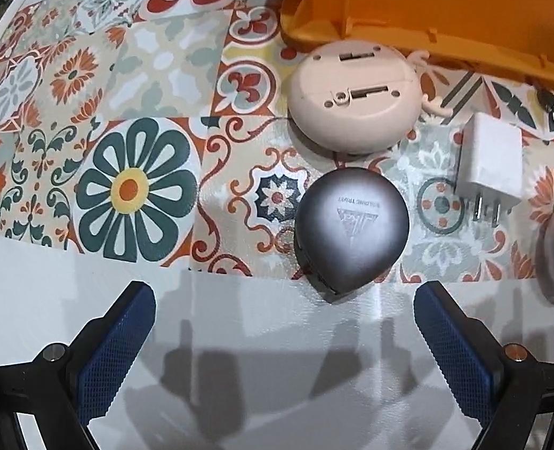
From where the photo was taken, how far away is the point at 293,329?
0.163 m

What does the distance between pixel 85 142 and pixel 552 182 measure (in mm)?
324

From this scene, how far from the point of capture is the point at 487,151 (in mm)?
146

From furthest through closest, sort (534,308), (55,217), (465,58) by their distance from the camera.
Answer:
(55,217), (465,58), (534,308)

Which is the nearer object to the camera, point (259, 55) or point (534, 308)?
point (534, 308)

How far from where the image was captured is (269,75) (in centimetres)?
19.3

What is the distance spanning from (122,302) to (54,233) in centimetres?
14.1

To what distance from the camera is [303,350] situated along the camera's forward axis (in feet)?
0.528

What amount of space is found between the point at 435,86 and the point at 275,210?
0.131m

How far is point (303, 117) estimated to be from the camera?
15.5 cm

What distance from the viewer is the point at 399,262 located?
0.163 meters

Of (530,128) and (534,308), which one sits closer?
(534,308)

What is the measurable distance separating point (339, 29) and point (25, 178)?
0.843ft

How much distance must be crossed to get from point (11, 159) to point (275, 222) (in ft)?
0.766

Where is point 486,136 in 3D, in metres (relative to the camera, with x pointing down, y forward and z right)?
(-0.046, 0.148, 0.115)

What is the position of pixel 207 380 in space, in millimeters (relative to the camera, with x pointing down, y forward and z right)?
(86, 162, -38)

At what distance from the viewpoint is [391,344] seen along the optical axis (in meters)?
0.156

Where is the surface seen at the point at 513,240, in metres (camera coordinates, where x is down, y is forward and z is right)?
(0.013, 0.157, 0.139)

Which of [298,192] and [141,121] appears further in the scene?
[141,121]

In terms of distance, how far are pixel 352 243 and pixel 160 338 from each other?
4.59 inches

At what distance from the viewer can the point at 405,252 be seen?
0.164 metres

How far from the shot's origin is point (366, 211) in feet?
0.471

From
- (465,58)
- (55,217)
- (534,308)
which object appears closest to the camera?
(534,308)
